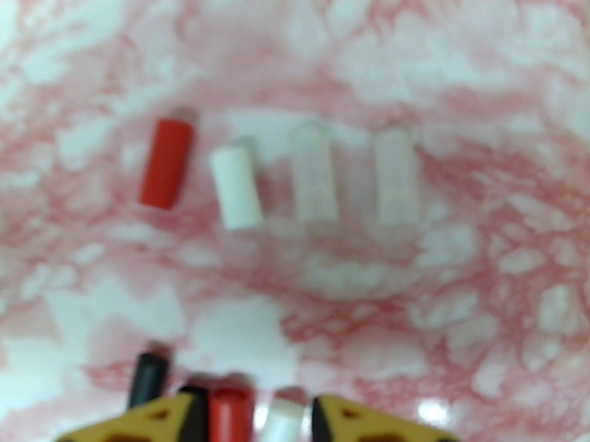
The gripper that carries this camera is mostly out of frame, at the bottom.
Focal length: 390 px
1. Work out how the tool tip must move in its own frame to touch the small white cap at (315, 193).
Move 21 mm to the right, 30 mm up and 79 mm forward.
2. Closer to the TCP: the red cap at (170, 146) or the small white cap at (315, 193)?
Closest is the small white cap.
